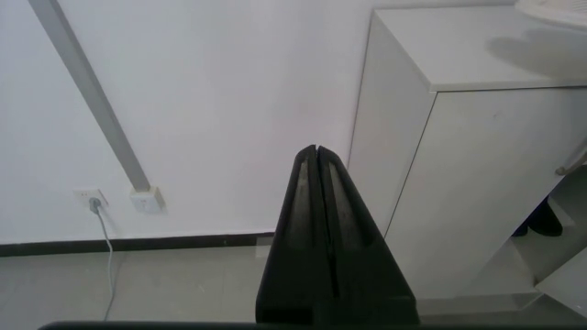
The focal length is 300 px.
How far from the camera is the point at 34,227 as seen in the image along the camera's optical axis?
38.03 inches

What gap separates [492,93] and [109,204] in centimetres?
97.8

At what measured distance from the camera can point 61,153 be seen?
29.72 inches

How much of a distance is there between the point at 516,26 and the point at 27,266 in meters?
1.484

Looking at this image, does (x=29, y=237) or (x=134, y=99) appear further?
(x=29, y=237)

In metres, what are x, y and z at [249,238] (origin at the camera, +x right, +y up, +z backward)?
(-0.147, -0.246, -1.044)

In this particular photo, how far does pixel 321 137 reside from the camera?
749 mm

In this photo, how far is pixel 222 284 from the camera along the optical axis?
38.60 inches

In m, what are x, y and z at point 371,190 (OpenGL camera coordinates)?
(0.156, -0.044, -0.596)

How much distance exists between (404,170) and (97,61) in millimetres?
607

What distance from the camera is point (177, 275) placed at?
1.003m

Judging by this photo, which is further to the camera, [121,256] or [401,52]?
[121,256]

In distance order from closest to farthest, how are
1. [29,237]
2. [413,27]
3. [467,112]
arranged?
[467,112] < [413,27] < [29,237]

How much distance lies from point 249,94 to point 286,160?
21.3 centimetres

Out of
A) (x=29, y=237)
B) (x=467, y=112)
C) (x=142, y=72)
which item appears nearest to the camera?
(x=467, y=112)

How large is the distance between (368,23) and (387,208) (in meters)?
0.347

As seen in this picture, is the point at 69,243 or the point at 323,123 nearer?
the point at 323,123

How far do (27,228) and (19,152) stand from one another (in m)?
0.367

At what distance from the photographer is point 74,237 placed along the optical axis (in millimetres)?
1012

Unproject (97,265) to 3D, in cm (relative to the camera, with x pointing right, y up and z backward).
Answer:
(-67.1, -33.7, -103.1)

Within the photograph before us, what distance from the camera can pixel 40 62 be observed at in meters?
0.592

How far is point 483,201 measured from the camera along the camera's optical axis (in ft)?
1.582

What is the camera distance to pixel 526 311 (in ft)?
3.024
